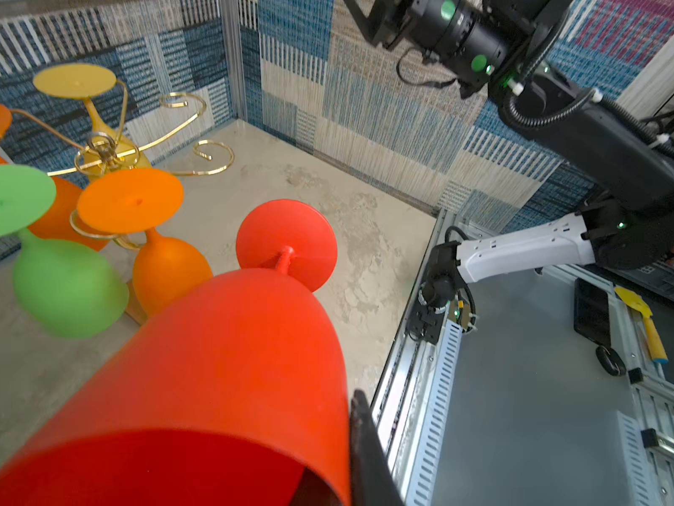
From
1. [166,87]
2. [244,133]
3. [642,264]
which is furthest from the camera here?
[244,133]

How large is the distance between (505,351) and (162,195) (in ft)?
2.213

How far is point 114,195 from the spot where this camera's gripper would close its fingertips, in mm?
259

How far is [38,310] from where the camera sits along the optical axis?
29.4 cm

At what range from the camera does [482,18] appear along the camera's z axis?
0.932 ft

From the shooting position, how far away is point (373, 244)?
28.37 inches

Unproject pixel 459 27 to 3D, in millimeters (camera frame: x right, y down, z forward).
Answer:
(127, -217, 281)

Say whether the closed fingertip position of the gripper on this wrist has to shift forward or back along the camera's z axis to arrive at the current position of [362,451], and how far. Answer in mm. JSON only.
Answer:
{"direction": "back", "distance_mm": 25}

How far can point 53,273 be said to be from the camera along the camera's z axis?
0.280 metres

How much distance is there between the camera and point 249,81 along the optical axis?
0.880 meters

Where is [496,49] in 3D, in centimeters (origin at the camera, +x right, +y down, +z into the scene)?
(17.1, -20.4, 29.2)

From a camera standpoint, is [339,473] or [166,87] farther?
[166,87]

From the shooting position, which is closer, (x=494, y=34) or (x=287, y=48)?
(x=494, y=34)

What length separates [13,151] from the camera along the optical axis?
1.703 feet

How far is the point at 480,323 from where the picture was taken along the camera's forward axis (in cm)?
63.7

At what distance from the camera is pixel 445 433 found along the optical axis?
19.80 inches

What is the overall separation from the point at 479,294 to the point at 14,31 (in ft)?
3.232

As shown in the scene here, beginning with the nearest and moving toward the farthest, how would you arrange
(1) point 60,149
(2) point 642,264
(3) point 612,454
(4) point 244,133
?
(2) point 642,264 → (3) point 612,454 → (1) point 60,149 → (4) point 244,133

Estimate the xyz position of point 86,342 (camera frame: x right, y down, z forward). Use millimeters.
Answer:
(-423, 141, 495)

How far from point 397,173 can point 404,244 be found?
23.0 centimetres

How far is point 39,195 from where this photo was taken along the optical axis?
0.778ft

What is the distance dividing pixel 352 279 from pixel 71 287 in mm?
469

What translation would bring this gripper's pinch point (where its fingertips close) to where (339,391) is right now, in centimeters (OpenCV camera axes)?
(-0.1, -1.2, -1.6)

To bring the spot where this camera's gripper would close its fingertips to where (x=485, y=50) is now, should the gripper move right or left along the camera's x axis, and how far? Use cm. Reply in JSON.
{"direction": "right", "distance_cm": 15.8}

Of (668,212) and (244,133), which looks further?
(244,133)

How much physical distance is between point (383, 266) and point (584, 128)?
17.57 inches

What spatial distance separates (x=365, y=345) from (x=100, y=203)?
467 millimetres
